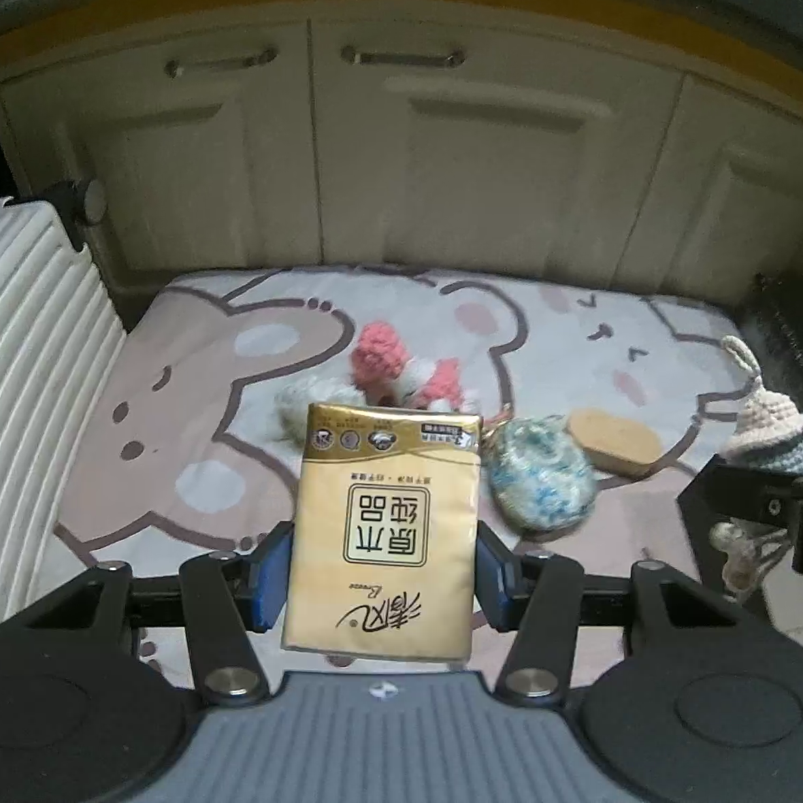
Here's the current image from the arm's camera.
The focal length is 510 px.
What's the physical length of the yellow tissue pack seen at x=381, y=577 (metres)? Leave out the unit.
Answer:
0.065
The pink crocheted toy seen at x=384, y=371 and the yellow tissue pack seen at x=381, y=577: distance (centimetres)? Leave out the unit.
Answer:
29.6
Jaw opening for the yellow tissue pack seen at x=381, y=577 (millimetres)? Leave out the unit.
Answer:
46
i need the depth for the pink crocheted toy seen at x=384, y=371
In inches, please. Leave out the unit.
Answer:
16.1
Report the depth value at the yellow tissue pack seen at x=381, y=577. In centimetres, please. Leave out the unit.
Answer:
12.3
